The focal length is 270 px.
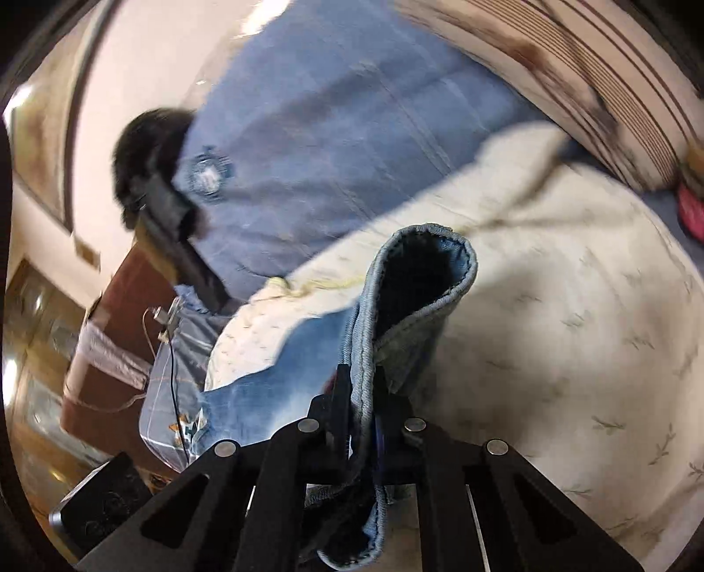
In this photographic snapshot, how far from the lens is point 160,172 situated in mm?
514

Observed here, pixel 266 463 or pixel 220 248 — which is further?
pixel 220 248

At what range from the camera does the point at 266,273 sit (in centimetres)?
60.0

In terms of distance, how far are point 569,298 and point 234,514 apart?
0.776 feet

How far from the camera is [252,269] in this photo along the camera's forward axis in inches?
23.94

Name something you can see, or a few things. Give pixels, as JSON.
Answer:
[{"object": "leaf-print quilt", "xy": [594, 352]}]

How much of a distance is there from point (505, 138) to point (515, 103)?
0.080 metres

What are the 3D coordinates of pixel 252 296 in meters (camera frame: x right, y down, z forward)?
(-0.263, -0.009, 0.652)

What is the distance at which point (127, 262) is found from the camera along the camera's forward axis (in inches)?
36.10

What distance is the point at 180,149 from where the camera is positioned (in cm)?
46.7

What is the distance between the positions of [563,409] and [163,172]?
0.846 metres

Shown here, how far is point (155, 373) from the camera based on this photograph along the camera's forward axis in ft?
2.367

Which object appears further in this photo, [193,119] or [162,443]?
[162,443]

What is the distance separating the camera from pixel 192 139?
17.11 inches

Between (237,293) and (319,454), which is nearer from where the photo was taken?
(319,454)

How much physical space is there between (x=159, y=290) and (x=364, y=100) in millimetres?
1112

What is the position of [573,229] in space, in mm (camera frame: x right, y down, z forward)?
(195, -63, 179)

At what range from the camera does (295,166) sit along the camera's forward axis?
42.0 centimetres
